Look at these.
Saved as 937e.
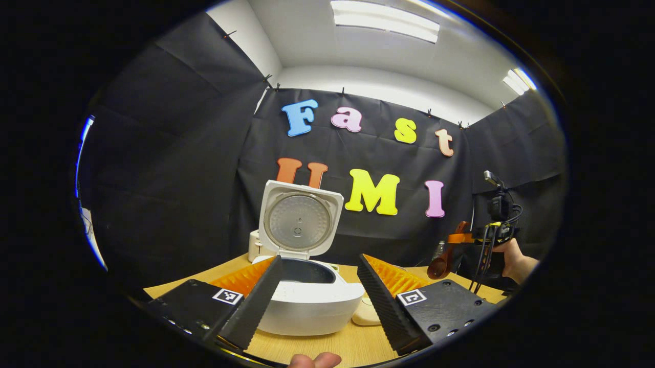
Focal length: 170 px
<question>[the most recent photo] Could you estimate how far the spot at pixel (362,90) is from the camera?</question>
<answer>1261mm</answer>
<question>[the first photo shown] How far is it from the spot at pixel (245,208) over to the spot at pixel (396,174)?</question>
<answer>962mm</answer>
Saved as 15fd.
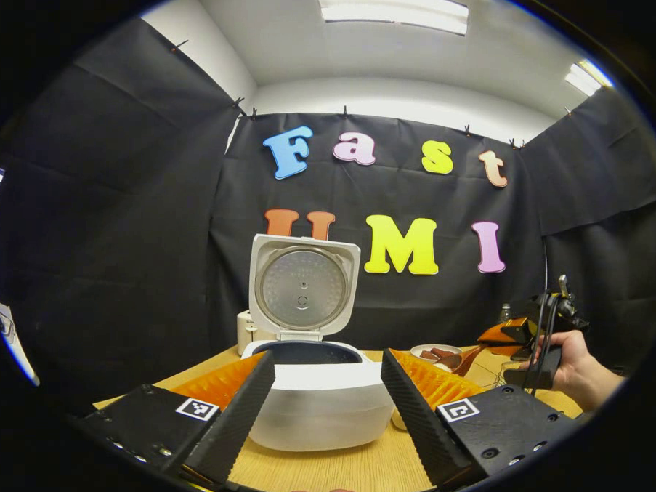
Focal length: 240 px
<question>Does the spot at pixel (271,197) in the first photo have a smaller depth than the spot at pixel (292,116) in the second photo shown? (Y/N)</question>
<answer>Y</answer>
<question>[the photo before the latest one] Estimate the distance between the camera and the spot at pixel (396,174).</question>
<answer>960mm</answer>
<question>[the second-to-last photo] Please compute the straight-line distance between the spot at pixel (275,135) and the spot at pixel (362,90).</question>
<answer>969mm</answer>
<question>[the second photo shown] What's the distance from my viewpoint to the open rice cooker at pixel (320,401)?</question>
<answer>191mm</answer>
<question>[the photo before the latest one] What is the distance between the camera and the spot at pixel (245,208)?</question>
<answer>887mm</answer>
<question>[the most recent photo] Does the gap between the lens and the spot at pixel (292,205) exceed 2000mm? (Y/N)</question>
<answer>N</answer>
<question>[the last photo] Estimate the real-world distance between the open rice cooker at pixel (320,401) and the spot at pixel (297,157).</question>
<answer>1092mm</answer>
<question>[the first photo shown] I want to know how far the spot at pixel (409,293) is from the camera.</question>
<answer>65mm</answer>
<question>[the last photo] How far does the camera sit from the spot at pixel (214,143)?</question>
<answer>903mm</answer>
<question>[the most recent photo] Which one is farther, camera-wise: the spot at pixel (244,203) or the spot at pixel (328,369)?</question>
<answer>The spot at pixel (244,203)</answer>
